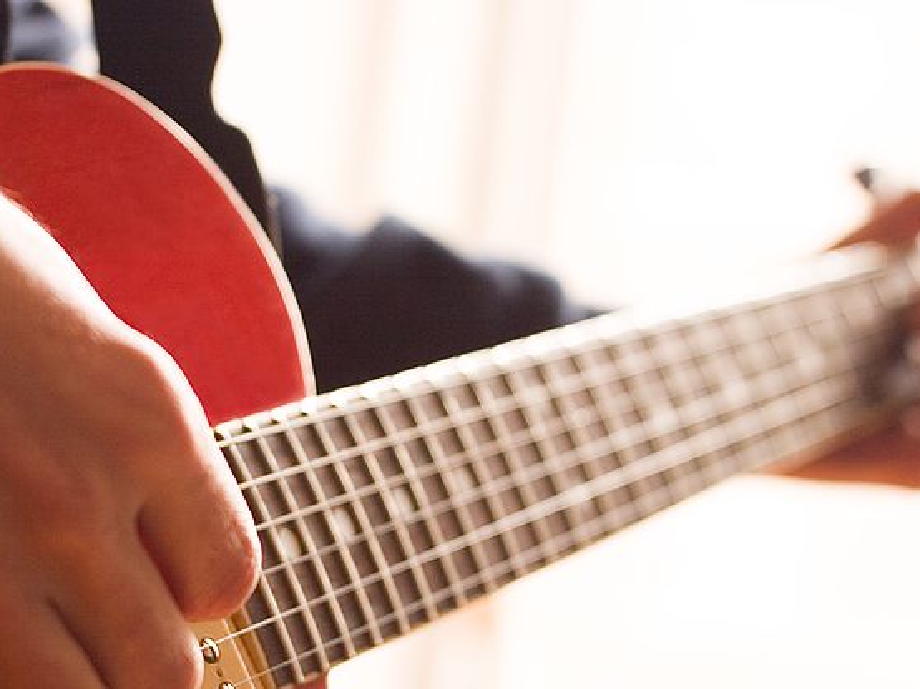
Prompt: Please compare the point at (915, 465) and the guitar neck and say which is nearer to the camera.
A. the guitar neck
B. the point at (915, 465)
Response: A. the guitar neck

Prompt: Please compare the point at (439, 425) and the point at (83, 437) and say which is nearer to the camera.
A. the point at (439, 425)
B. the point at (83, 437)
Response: B. the point at (83, 437)

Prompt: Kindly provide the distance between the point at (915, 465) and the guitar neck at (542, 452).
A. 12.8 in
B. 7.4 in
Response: B. 7.4 in

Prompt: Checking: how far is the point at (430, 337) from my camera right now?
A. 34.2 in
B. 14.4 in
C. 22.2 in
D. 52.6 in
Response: C. 22.2 in

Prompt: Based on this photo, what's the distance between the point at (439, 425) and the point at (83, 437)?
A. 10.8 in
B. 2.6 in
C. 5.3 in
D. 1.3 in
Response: C. 5.3 in

